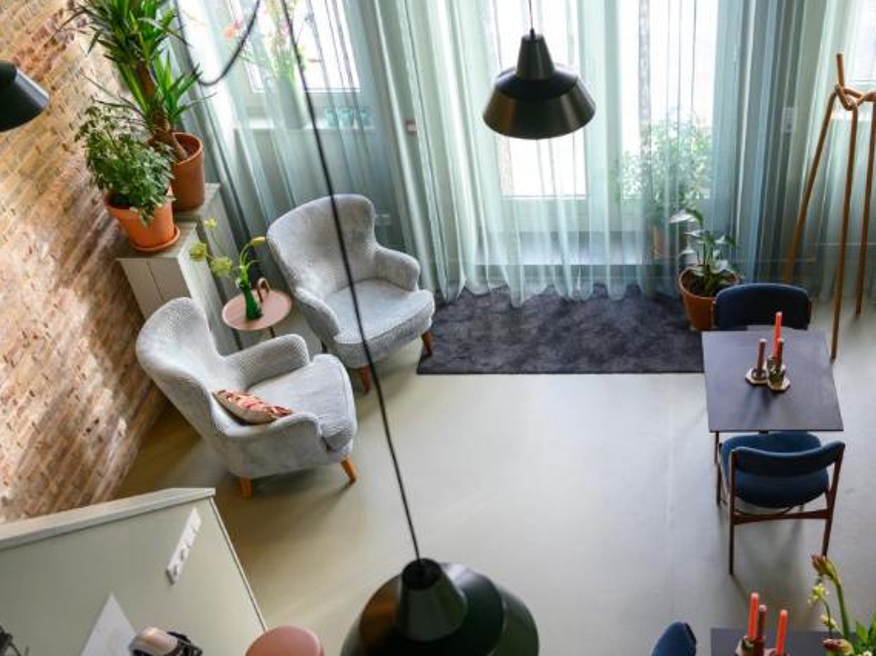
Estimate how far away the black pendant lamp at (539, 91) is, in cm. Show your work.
Endpoints: (521, 38), (592, 119)
Real size ≈ 28.9 cm
Size in the image = √((592 − 521)² + (119 − 38)²) = 108 px
Focal length ≈ 1030 px
Depth = focal length × real size ÷ size in the image = 1030 × 28.9 ÷ 108 = 275.6 cm
